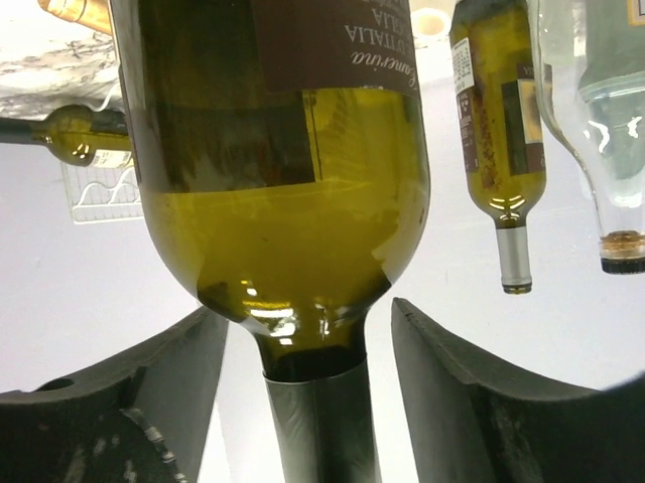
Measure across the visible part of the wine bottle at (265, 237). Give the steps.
True size ≈ 7.1 cm
Endpoints: (159, 251), (425, 217)
Size in pixels = √((425 - 159)² + (251 - 217)²) = 268 px
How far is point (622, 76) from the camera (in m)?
0.300
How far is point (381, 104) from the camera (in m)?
0.093
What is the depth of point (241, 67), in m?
0.083
